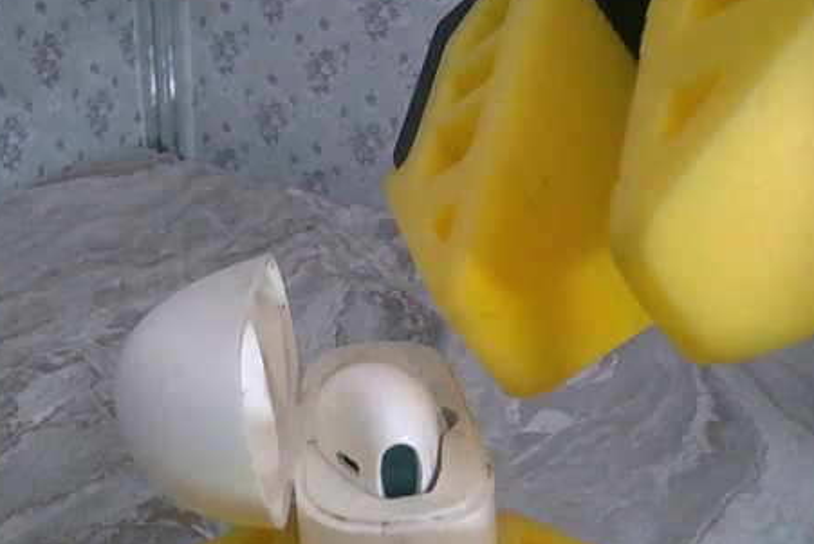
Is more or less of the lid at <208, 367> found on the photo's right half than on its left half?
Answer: Less
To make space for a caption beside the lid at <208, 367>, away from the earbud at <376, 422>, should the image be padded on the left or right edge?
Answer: Left
